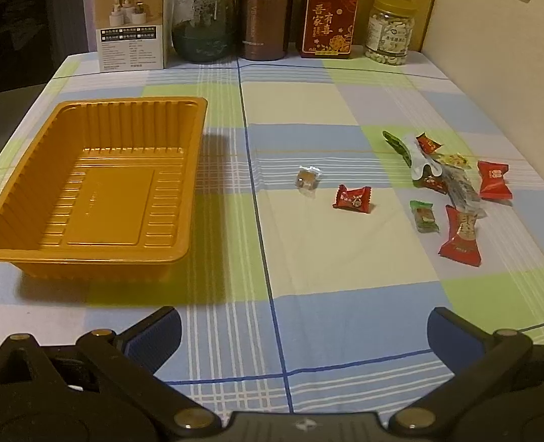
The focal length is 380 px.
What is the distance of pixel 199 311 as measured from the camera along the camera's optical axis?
0.332m

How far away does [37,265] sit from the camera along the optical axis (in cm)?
30.1

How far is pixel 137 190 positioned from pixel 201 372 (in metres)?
0.239

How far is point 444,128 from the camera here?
22.98 inches

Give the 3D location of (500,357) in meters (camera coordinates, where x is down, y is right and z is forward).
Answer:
(0.033, 0.054, 0.073)

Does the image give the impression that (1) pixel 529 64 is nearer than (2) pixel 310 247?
No

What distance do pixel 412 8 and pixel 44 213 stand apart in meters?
0.781

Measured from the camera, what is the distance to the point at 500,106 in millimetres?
598

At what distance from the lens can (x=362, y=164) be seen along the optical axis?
49.4cm

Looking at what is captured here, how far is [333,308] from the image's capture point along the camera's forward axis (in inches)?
13.37

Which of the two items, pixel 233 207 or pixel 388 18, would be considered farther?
pixel 388 18

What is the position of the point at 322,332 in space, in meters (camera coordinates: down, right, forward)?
(0.099, 0.044, 0.322)

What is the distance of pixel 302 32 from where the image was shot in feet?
2.295

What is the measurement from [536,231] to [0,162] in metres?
0.776

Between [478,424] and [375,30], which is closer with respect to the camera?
[478,424]

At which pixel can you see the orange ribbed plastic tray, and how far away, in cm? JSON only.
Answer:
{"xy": [88, 182], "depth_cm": 43.6}

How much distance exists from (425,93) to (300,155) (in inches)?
13.85

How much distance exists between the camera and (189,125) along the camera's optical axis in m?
0.475
